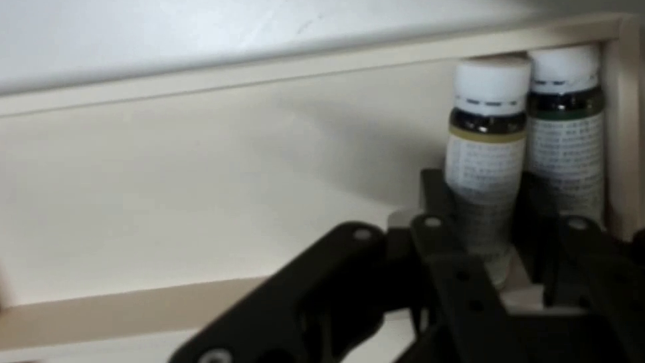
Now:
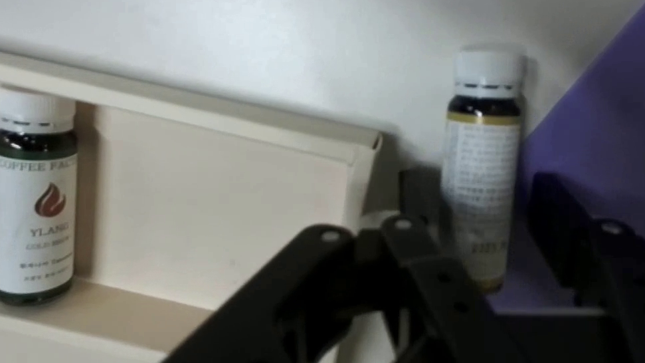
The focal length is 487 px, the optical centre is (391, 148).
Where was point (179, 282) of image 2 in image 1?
hidden
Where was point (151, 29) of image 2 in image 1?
out of view
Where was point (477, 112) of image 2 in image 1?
moved
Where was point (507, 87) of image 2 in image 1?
moved
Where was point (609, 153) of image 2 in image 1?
out of view
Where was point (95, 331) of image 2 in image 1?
hidden
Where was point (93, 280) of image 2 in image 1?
hidden
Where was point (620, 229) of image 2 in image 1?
on the gripper
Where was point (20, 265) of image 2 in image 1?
hidden
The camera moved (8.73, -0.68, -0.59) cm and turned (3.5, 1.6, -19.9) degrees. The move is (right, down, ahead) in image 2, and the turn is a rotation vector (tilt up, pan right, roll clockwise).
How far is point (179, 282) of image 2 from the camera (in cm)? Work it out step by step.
Same point in image 1: hidden, so can't triangulate
Estimated depth ≈ 19.5 cm
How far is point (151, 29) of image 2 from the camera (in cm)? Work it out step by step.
Same point in image 1: out of view, so can't triangulate
Estimated depth ≈ 17.1 cm
